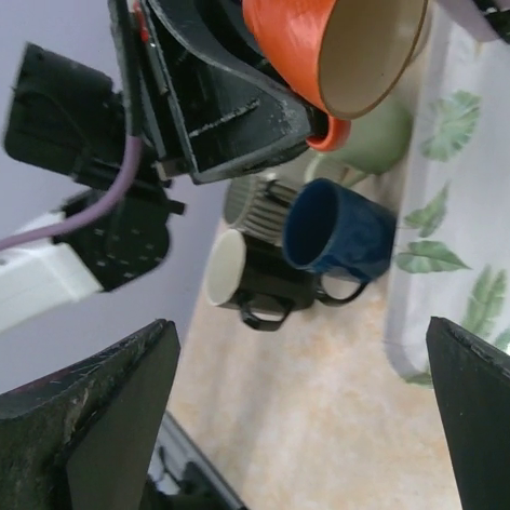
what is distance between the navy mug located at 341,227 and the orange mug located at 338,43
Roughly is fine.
25 cm
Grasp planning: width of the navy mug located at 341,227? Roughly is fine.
11 cm
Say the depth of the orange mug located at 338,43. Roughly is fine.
16 cm
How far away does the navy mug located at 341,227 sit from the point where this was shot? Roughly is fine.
41 cm
